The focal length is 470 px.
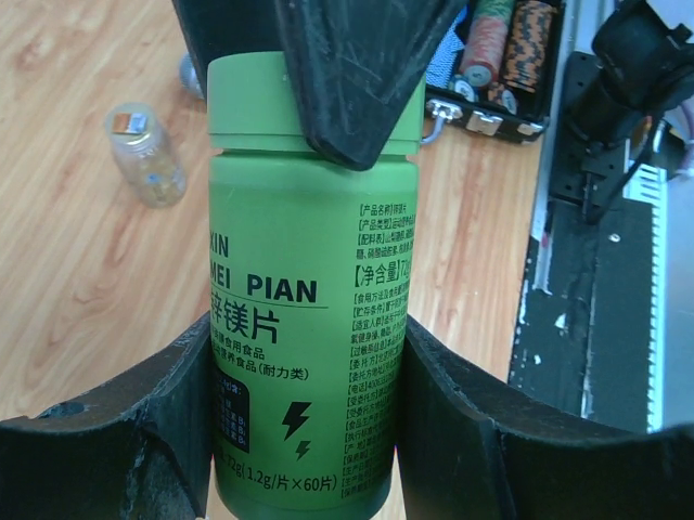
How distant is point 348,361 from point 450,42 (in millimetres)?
501

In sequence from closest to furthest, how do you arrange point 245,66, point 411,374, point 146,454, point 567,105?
point 146,454
point 245,66
point 411,374
point 567,105

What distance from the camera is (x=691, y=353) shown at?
1.427 ft

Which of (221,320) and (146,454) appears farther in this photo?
(221,320)

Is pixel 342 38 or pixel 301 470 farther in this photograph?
pixel 301 470

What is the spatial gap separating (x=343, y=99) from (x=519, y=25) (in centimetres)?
53.1

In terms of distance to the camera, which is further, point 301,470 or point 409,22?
point 301,470

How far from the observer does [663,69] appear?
0.39 meters

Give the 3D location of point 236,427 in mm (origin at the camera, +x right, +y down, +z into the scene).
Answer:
(-25, 38, 104)

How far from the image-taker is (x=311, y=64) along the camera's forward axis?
2.92 inches

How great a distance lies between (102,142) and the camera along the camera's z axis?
0.45 meters

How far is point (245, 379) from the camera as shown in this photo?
100 mm

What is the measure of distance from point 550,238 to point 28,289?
1.577 feet

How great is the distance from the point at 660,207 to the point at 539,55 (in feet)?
0.65

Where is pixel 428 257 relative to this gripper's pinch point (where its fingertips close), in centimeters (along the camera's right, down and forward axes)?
(8.7, -2.1, 29.5)

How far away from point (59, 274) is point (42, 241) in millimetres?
38

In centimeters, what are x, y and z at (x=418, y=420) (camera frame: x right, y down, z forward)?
(1.6, 3.6, 10.6)

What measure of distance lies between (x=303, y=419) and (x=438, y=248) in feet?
1.20

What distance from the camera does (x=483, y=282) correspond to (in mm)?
440

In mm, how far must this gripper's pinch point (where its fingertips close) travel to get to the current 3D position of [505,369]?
310

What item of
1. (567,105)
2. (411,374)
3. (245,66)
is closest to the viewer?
(245,66)

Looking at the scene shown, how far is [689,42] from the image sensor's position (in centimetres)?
37.2

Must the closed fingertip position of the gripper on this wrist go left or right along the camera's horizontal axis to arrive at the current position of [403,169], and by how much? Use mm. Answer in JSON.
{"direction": "right", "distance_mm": 24}

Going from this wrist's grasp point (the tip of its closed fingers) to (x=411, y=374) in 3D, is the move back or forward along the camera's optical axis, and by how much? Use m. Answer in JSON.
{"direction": "back", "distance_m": 0.037}

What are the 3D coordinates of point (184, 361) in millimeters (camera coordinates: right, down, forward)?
(-34, 21, 96)

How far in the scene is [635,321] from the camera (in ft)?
1.44

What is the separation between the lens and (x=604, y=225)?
0.47 m
